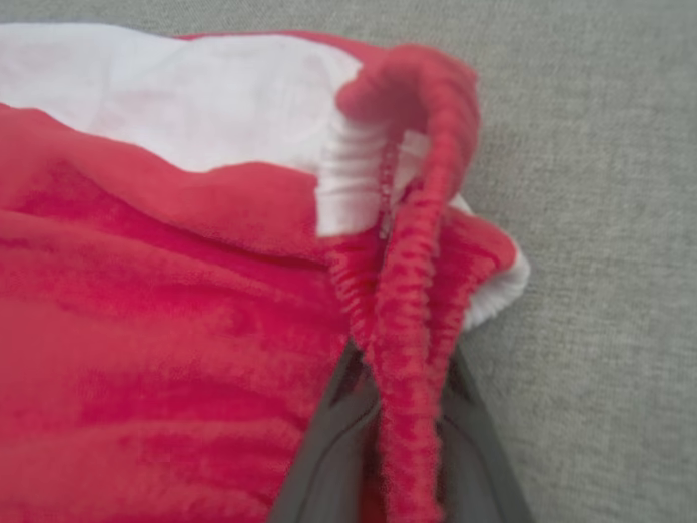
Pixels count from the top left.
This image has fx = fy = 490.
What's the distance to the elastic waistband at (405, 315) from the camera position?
0.075 m
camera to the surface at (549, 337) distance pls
0.083 m
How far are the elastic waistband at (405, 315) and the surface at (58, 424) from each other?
0.070 m
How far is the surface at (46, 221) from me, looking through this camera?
0.115 m
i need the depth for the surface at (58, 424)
0.095 m
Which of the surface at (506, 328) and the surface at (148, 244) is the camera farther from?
the surface at (148, 244)
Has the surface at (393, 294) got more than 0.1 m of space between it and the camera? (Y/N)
N
